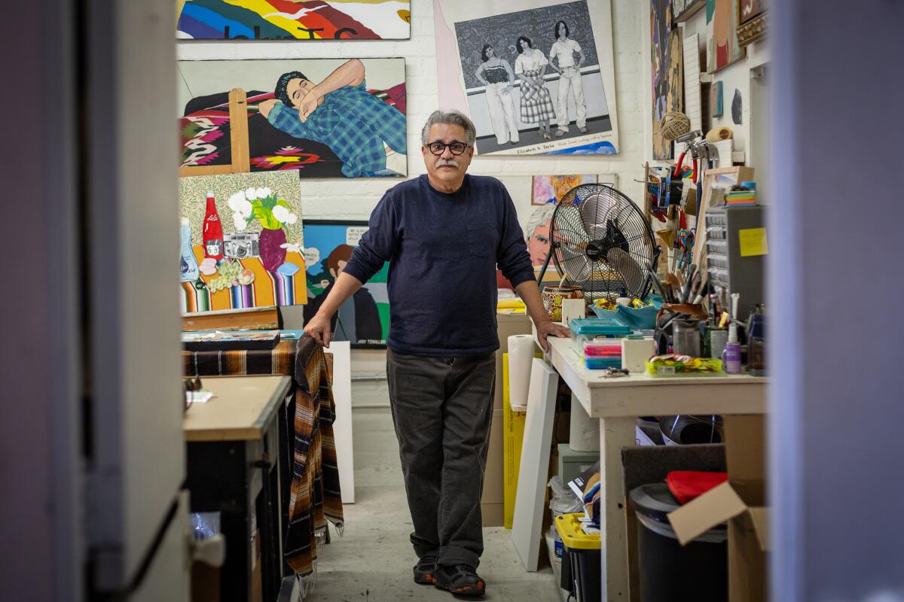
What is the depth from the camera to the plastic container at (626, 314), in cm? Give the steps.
Edges: (591, 307), (660, 308)
True span parallel to the image plane ≈ 24.3 cm
Span in the image = √((660 − 591)² + (308 − 307)²) = 69 px
Focal length ≈ 910 px
Distance = focal length × true span / span in the image = 910 × 24.3 / 69 = 320.5 cm
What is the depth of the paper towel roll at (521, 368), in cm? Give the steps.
Edges: (521, 334), (521, 411)
True span parallel to the image plane ≈ 32.5 cm
Span in the image = 411 − 334 = 77 px
Distance = focal length × true span / span in the image = 910 × 32.5 / 77 = 384.1 cm
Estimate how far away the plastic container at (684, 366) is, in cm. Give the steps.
Edges: (645, 365), (722, 365)
True span parallel to the image plane ≈ 22.1 cm
Span in the image = 722 − 645 = 77 px
Distance = focal length × true span / span in the image = 910 × 22.1 / 77 = 261.2 cm
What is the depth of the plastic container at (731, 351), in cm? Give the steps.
Edges: (730, 323), (732, 374)
True span parallel to the image plane ≈ 14.9 cm
Span in the image = √((732 − 730)² + (374 − 323)²) = 51 px
Distance = focal length × true span / span in the image = 910 × 14.9 / 51 = 265.9 cm
